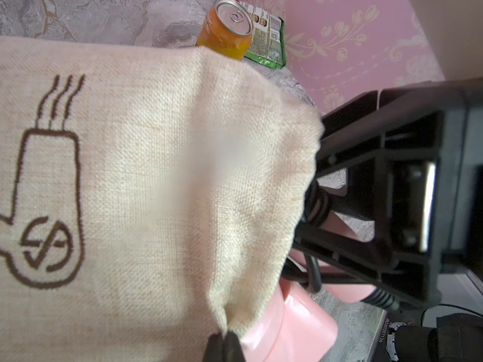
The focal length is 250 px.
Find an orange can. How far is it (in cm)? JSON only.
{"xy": [225, 35], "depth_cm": 31.0}
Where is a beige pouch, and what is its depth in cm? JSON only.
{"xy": [89, 181], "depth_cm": 9.0}
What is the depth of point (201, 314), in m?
0.088
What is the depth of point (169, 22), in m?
0.424
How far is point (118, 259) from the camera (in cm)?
9.0
